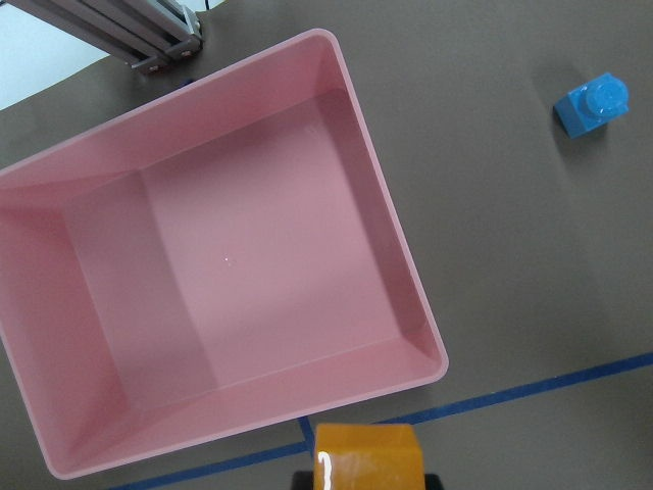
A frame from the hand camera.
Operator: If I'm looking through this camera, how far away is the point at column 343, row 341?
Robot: Around 0.419 m.
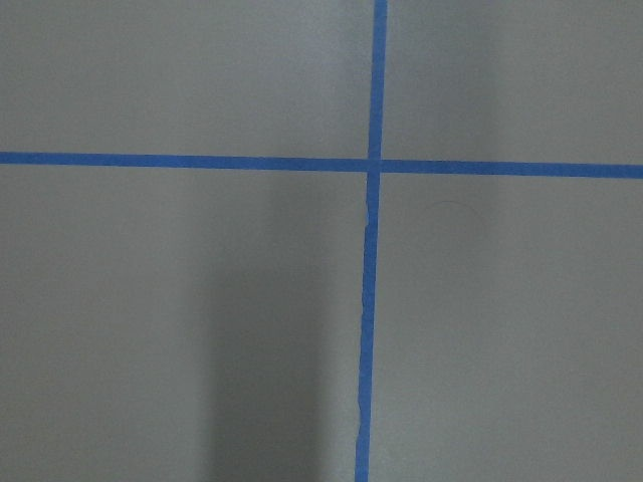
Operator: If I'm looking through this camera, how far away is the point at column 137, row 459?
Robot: Around 0.362 m.
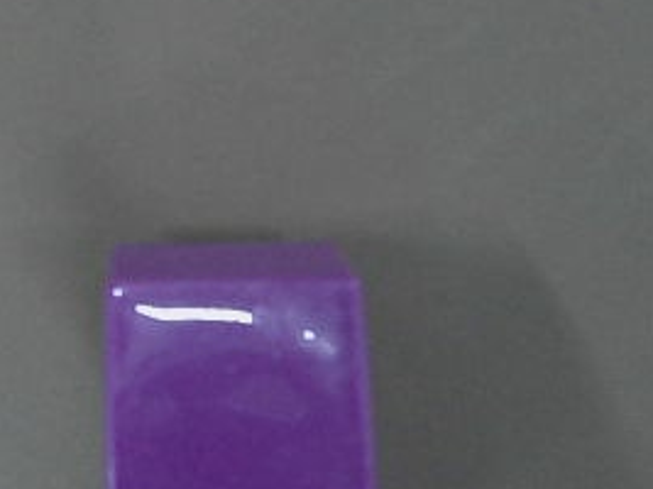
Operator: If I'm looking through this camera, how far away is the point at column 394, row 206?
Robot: Around 0.167 m.
